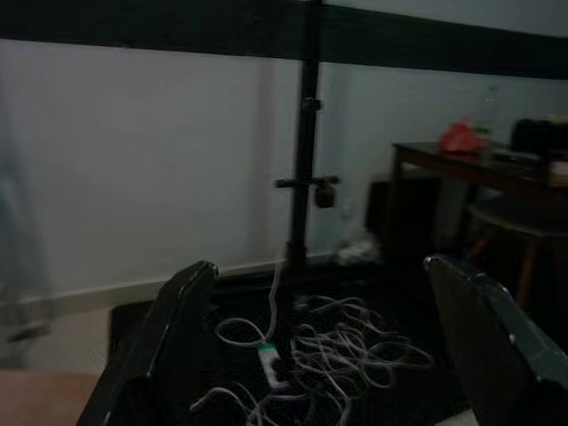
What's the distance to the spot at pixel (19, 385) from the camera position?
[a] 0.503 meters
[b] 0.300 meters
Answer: [b]
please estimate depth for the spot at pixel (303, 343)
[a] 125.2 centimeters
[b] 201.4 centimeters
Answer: [a]
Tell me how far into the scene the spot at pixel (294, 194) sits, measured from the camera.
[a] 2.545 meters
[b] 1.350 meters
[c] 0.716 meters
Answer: [b]
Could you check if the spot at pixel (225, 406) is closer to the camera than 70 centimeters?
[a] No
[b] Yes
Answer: [a]
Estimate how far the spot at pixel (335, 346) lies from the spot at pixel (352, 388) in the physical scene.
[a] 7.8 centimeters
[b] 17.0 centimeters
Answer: [b]
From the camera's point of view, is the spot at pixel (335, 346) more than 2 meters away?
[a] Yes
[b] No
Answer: [b]
